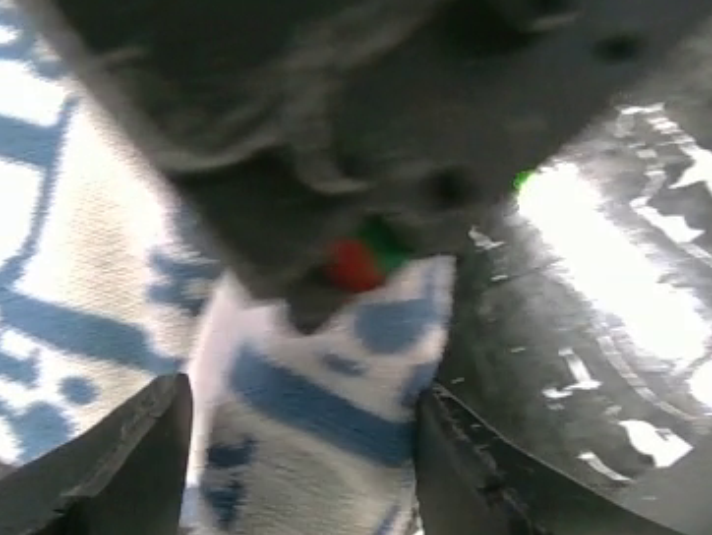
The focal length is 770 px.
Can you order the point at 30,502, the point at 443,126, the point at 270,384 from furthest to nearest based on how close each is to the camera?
1. the point at 270,384
2. the point at 30,502
3. the point at 443,126

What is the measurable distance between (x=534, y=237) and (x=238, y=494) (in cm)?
8.2

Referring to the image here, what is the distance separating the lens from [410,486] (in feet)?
0.47

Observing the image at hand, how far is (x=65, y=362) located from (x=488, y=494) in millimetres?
120

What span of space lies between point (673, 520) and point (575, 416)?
0.03 meters

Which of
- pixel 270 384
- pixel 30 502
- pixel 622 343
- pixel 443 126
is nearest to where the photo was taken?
pixel 443 126

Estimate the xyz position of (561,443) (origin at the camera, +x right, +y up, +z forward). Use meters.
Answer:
(0.046, -0.040, 0.173)

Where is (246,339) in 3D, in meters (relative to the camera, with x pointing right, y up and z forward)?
(-0.019, -0.013, 0.135)

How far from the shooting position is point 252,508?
0.14 metres

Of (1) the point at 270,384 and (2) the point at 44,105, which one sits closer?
(1) the point at 270,384

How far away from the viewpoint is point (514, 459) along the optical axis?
0.10m

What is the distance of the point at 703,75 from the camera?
0.16 m

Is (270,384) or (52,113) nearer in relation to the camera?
(270,384)

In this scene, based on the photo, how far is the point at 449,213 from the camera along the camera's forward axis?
0.206ft

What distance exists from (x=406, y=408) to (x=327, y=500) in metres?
0.02

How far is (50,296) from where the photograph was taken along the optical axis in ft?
0.57

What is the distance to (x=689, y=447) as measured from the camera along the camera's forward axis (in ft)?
0.56

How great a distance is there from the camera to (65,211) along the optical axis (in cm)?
17.2

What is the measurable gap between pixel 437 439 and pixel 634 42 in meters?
0.07

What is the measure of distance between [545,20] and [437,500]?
0.261 feet

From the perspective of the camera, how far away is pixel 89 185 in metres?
0.17

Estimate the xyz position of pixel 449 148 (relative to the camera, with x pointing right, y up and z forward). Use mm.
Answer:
(7, 9, 61)

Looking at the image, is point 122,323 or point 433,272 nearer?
point 433,272
